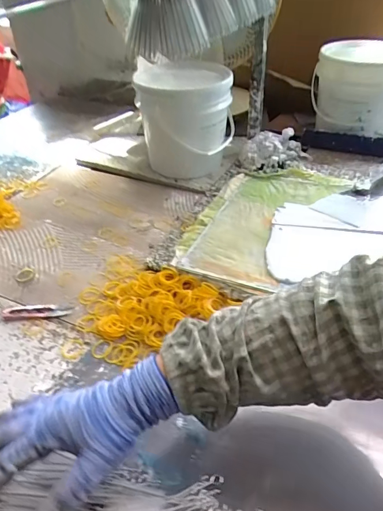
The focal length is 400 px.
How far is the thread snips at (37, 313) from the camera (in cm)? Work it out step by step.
Edges: (1, 313), (72, 309)
Actual size ≈ 10.5 cm
Size in the image = √((72 - 1)² + (313 - 309)²) = 71 px
Distance = focal length × actual size / size in the image = 400 × 10.5 / 71 = 59.2 cm
